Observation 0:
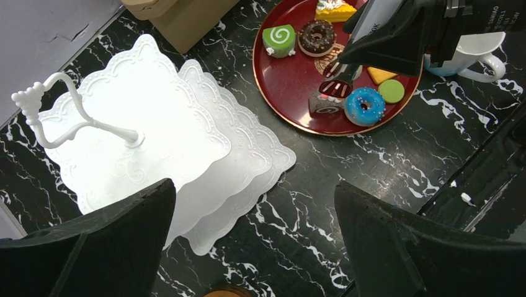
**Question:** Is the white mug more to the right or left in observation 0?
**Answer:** right

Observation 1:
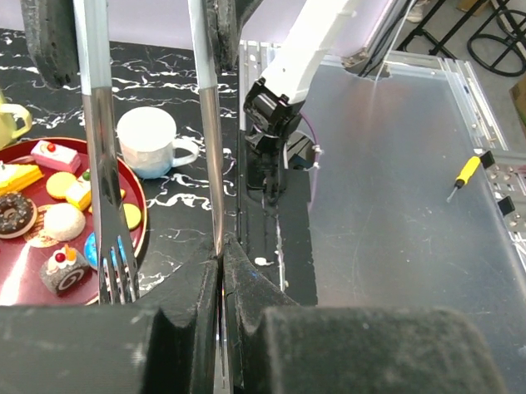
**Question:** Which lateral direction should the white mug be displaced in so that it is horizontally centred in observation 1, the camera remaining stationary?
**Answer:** right

